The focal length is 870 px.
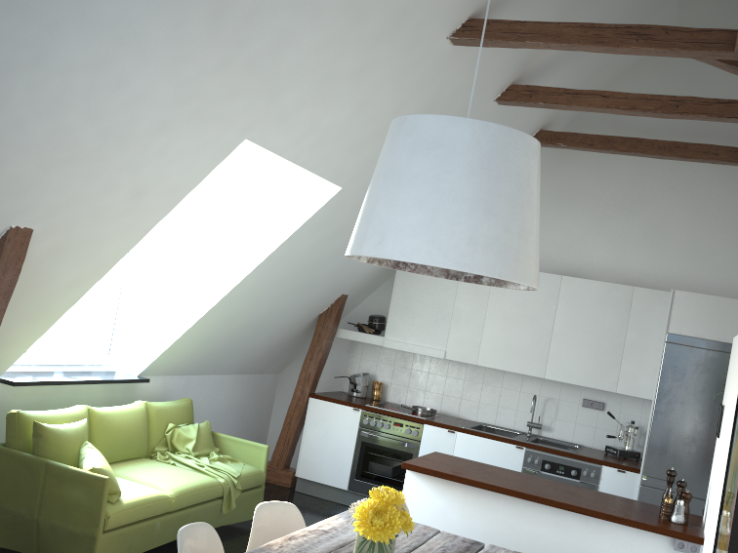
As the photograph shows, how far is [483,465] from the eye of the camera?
560 centimetres

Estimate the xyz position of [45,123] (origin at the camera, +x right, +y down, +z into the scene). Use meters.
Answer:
(-1.39, -0.66, 3.68)

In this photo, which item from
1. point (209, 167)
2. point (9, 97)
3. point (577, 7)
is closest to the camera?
point (9, 97)

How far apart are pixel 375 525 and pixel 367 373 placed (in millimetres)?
5438

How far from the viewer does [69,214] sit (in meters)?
4.32

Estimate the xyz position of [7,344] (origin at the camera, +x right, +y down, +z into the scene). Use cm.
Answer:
(-211, 40, 498)

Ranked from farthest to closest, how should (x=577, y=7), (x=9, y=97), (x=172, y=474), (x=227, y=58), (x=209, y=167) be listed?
(x=577, y=7)
(x=172, y=474)
(x=209, y=167)
(x=227, y=58)
(x=9, y=97)

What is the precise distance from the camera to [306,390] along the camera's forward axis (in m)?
8.09

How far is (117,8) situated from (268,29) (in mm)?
899

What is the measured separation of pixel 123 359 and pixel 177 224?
1.12m

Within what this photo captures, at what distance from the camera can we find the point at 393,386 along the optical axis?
8445mm

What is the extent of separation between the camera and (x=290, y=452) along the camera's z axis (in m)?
8.14

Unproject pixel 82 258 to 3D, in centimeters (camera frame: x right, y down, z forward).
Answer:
(-158, -10, 474)

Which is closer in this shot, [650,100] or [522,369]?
[650,100]

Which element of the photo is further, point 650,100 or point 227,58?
point 650,100

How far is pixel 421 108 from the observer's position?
589cm

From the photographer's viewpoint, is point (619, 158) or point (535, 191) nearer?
point (535, 191)

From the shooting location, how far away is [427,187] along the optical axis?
2.83 metres

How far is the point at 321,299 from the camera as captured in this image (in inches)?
308

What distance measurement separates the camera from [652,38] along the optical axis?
4875mm

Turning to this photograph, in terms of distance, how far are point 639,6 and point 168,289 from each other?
429 centimetres

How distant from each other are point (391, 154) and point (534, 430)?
5482 millimetres

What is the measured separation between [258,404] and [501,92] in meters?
3.94
